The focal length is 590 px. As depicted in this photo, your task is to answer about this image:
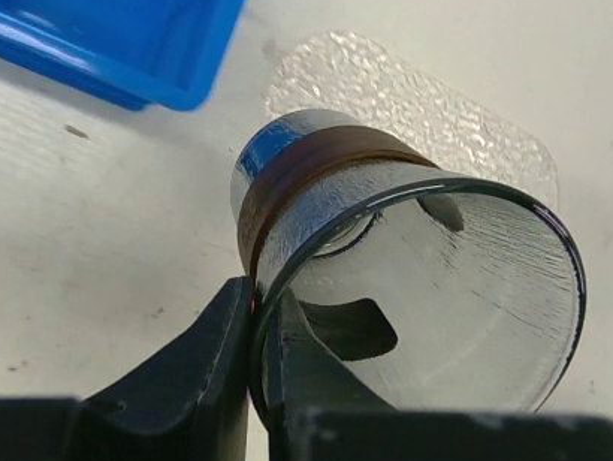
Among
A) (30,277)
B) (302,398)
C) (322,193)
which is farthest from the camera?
(30,277)

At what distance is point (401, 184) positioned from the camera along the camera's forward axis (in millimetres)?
126

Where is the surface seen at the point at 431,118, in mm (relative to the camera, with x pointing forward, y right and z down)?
(435, 91, -82)

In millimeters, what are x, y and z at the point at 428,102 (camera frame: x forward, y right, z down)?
(431, 88, -93)

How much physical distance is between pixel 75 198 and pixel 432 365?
224 millimetres

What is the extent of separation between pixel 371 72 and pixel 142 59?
15.9cm

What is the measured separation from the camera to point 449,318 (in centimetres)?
17.6

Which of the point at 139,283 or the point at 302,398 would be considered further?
the point at 139,283

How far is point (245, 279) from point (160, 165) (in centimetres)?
21.0

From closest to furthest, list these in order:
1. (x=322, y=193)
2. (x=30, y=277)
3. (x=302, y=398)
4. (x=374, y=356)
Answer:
(x=302, y=398) < (x=322, y=193) < (x=374, y=356) < (x=30, y=277)

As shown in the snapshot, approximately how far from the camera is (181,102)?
25.2cm

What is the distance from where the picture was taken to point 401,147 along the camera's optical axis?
0.16m

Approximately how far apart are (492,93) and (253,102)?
207 mm

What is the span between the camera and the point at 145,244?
13.34 inches

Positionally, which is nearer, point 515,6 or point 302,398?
point 302,398

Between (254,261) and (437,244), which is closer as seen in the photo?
(254,261)

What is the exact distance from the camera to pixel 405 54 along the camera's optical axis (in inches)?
16.34

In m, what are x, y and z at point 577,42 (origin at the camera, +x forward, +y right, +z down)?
(0.506, 0.231, -0.160)

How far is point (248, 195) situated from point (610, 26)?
485mm

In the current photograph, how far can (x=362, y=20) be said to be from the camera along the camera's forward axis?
39.3 centimetres

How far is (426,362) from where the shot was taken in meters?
0.17

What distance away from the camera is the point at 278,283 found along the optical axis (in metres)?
0.12

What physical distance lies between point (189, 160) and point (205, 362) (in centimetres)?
26.9
